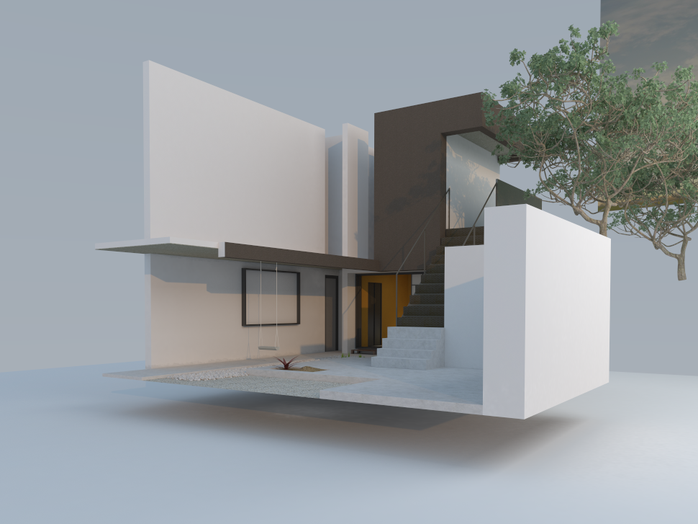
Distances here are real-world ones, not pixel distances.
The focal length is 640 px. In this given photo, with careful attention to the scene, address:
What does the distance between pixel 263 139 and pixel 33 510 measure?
10.7 metres

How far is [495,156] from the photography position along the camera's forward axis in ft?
56.8

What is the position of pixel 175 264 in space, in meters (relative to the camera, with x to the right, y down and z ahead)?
(-3.42, 0.06, 12.63)

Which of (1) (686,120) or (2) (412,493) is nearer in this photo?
(2) (412,493)

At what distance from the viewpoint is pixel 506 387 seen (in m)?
6.99

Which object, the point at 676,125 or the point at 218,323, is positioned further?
the point at 218,323

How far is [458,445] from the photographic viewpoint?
27.7 ft

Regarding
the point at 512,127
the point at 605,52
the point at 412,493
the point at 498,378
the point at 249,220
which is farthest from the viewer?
the point at 249,220

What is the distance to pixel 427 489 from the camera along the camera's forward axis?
632cm

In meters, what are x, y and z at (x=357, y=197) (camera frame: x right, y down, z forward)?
(0.21, -1.66, 16.65)

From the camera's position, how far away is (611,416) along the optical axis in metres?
10.7

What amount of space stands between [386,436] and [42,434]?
506 cm

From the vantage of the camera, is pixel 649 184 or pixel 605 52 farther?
pixel 649 184

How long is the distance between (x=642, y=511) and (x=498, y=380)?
1992 mm

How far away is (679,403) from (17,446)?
11525 mm

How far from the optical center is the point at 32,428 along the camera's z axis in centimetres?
960

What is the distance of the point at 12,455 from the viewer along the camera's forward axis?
7800mm

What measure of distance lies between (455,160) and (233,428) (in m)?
8.61

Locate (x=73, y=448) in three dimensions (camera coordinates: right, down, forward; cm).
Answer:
(-364, 245, 820)

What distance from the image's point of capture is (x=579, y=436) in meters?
9.02

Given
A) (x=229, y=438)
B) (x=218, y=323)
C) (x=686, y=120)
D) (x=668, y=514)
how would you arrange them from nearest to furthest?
(x=668, y=514) < (x=229, y=438) < (x=686, y=120) < (x=218, y=323)

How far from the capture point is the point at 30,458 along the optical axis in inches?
303

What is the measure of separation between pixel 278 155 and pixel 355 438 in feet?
27.6
